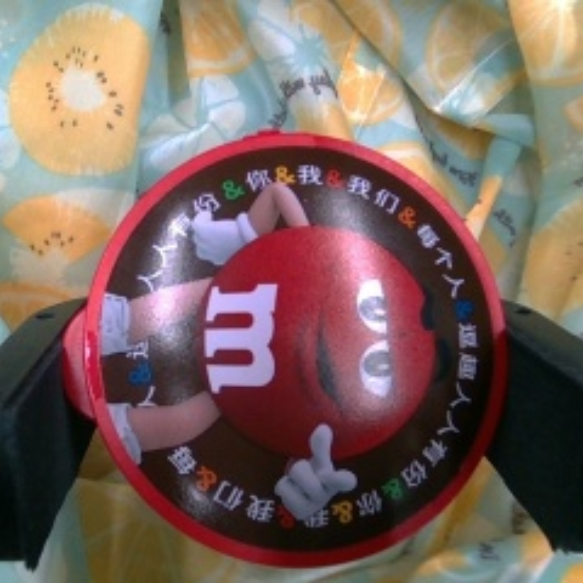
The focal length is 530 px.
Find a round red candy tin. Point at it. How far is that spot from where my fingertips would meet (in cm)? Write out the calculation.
Where the fingertips would meet: at (274, 322), depth ≈ 11.2 cm
Round red candy tin: at (295, 348), depth ≈ 7.9 cm
Forward = object depth − fingertip depth = 7.9 − 11.2 = -3.3 cm
Right of the fingertips ≈ 0.0 cm
Down from the fingertips ≈ 0.2 cm
Total distance = √(forward² + right² + down²) = √((-3.3)² + 0.0² + 0.2²) = 3.3 cm
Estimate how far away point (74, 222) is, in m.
0.151
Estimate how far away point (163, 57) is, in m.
0.171
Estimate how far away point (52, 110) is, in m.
0.149
